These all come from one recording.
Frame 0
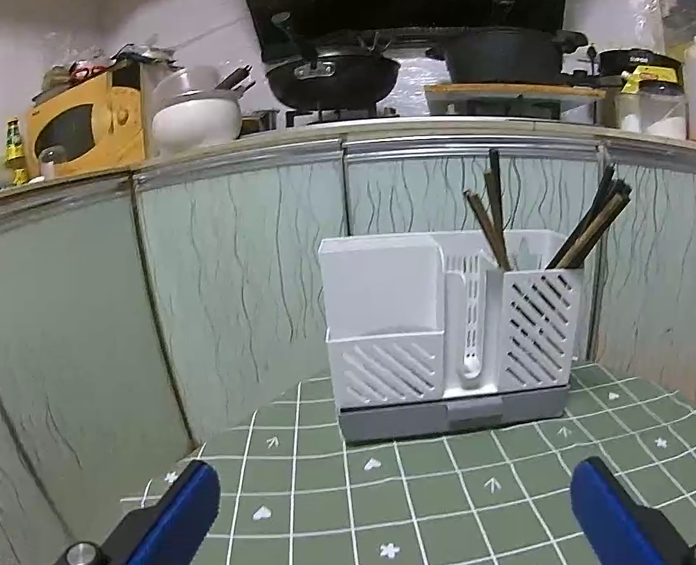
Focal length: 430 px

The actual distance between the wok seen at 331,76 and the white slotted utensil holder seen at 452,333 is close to 71 cm.
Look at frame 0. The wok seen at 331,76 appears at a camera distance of 86 cm.
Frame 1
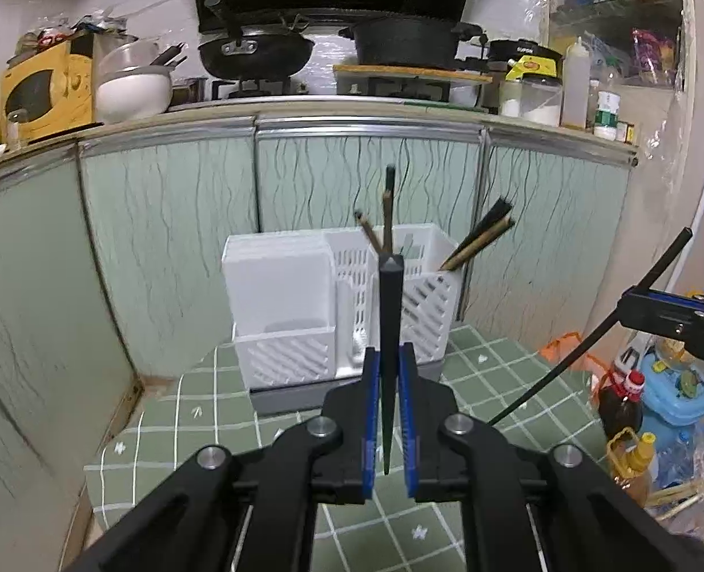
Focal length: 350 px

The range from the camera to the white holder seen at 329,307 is 35 cm.
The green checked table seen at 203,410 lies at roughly 38 cm from the camera.
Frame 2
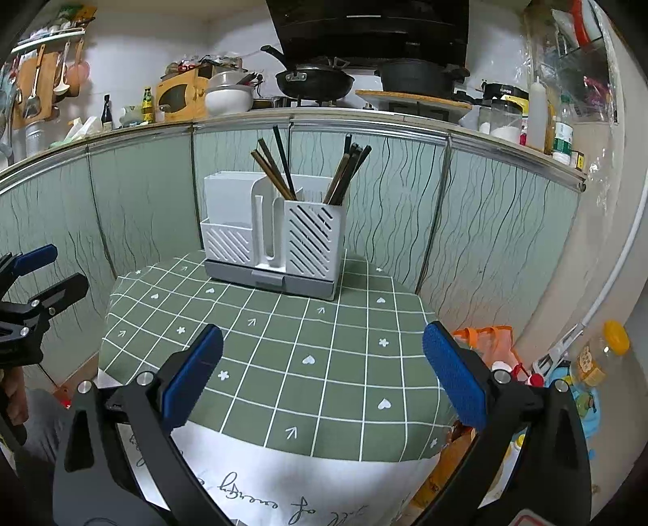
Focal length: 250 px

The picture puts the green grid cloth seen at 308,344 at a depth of 32 cm.
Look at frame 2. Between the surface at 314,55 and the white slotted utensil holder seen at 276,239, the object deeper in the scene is the surface at 314,55.
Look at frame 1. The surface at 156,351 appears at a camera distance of 85 cm.
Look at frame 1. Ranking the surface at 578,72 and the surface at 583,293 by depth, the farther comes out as the surface at 583,293.
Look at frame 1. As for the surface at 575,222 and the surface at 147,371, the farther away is the surface at 147,371.
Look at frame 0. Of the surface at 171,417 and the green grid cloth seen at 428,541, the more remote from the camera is the surface at 171,417.
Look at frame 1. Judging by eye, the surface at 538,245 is 72 cm from the camera.
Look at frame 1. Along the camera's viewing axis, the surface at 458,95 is 105 cm out.
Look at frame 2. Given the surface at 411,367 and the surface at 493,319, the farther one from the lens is the surface at 493,319.
